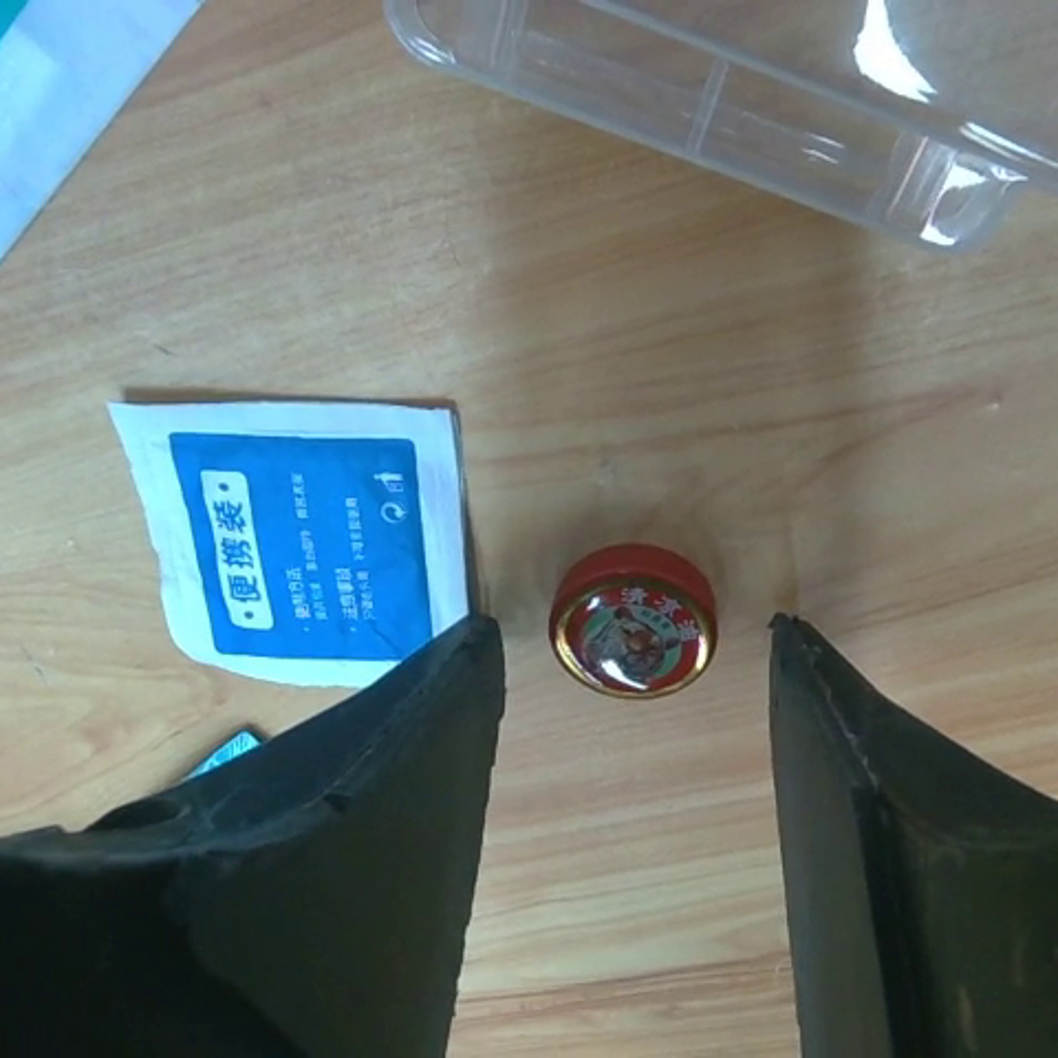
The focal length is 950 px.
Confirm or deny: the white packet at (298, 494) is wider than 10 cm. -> No
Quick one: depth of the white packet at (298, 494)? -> Roughly 140 mm.
